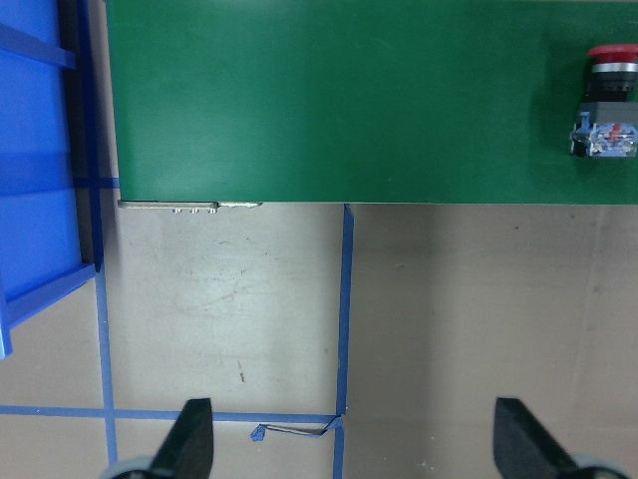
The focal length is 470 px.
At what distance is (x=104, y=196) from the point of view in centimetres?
44.5

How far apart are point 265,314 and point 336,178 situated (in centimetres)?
17.4

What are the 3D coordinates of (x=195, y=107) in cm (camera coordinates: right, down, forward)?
(-10.2, -10.3, 36.2)

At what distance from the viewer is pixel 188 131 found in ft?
1.199

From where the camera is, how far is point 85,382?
490mm

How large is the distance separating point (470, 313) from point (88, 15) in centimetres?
45.1

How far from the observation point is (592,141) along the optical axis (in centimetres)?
34.2

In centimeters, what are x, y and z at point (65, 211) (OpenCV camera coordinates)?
(-24.1, -2.7, 42.8)

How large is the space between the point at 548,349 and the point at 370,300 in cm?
19.2

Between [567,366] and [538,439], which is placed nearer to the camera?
[538,439]

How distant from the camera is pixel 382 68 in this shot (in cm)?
35.6

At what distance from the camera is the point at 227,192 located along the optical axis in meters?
0.375

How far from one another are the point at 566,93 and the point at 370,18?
0.161 metres

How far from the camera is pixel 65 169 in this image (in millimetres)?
427

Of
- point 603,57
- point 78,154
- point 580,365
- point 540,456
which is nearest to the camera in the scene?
point 540,456

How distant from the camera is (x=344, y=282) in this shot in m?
0.463

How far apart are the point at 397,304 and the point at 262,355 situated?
0.148m

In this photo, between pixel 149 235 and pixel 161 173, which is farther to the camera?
pixel 149 235

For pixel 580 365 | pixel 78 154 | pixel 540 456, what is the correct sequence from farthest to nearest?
pixel 580 365 > pixel 78 154 > pixel 540 456

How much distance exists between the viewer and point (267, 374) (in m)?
0.486

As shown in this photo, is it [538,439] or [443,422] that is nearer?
[538,439]

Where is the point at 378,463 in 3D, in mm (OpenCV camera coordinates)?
(56, 245, 509)

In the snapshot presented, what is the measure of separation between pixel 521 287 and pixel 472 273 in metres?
0.053
